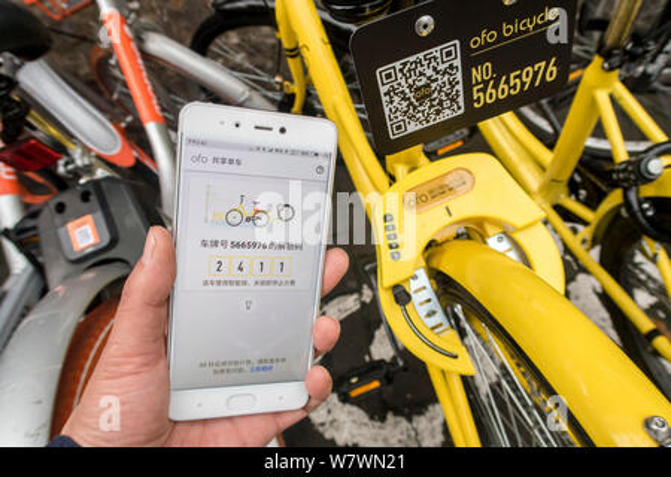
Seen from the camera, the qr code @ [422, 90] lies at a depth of 29 cm.
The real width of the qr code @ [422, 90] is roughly 5 cm.
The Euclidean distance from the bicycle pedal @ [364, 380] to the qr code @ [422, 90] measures 37 cm.
